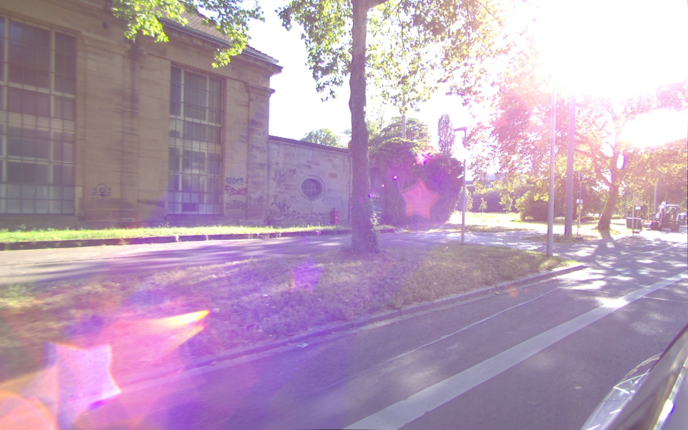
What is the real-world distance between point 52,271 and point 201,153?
9.76 metres

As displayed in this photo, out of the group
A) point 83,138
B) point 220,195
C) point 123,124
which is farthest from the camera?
point 220,195

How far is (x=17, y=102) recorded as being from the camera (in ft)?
38.5

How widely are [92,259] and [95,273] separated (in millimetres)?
1777

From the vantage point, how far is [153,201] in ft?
47.5

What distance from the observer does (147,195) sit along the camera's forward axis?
47.0 ft

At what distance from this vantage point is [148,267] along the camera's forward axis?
780 cm

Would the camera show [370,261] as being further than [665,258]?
No

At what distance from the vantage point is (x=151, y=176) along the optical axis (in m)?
14.4

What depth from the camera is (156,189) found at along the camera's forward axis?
14510 mm

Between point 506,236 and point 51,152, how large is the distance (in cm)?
2057

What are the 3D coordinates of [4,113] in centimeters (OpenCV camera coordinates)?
(-1090, -306, 1158)

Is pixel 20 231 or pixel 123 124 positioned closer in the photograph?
pixel 20 231

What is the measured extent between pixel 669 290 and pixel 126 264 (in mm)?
11648

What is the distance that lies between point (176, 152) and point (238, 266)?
9942mm

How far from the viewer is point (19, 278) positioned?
6.31 meters

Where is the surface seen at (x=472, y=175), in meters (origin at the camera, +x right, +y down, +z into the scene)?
(12.08, -3.09, 32.24)

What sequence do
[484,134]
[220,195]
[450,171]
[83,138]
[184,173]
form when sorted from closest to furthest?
1. [83,138]
2. [184,173]
3. [220,195]
4. [450,171]
5. [484,134]

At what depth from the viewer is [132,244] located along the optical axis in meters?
10.7

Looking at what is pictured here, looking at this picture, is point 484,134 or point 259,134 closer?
point 259,134

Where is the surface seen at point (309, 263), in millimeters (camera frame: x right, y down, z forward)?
(-656, 1105, 7710)

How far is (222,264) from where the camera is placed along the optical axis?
26.2ft

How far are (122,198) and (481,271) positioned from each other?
12.9 meters
